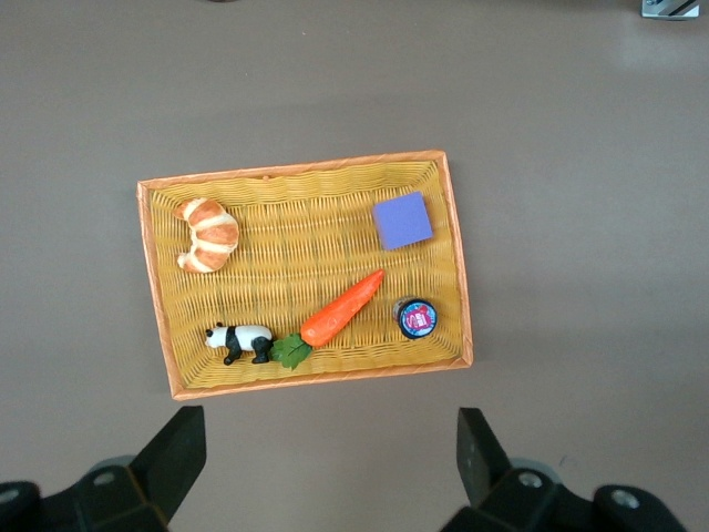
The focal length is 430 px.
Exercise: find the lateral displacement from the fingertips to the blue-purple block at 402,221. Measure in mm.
Right by 66 mm
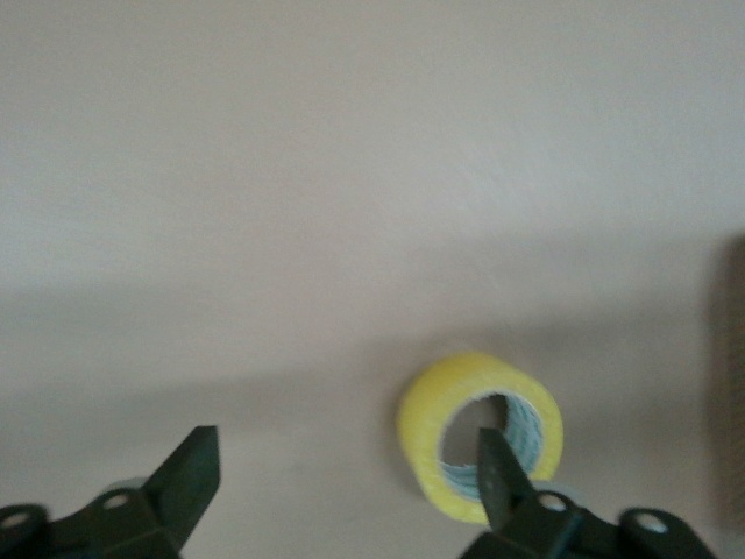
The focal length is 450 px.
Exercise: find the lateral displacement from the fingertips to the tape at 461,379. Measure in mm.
Right by 67 mm
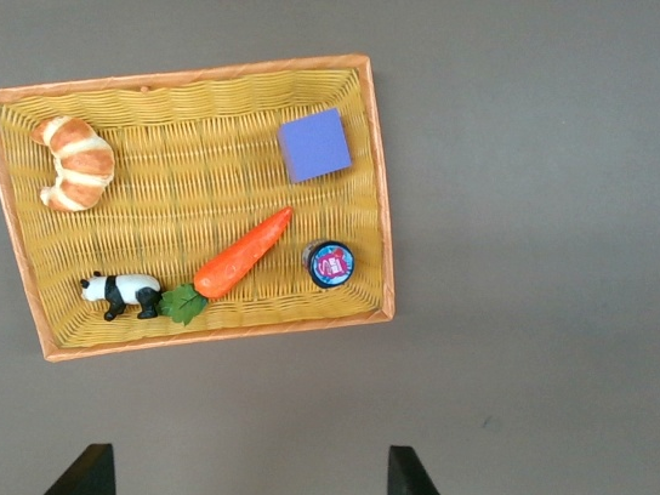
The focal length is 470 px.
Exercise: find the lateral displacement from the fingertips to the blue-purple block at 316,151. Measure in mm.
Right by 47 mm
